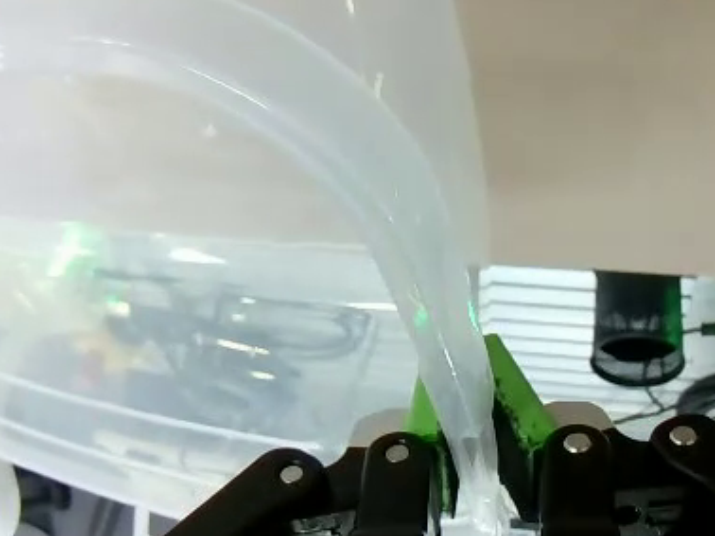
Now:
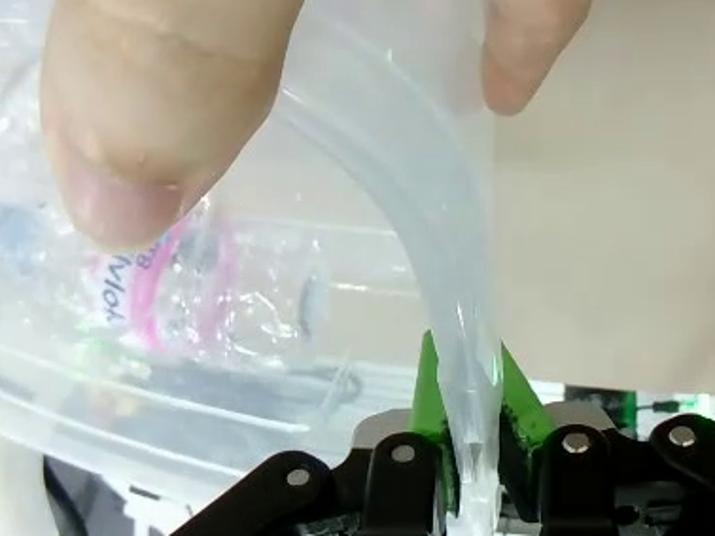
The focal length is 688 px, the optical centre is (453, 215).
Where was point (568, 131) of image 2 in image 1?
out of view
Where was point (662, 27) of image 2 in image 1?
out of view
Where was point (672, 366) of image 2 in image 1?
out of view
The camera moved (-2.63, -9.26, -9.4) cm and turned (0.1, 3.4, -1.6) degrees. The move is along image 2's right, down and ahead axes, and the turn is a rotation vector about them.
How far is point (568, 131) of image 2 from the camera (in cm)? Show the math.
In image 1: out of view, so can't triangulate
Depth by eye ≈ 33.0 cm
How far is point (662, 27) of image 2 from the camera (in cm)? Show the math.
In image 1: out of view, so can't triangulate
Depth by eye ≈ 28.1 cm
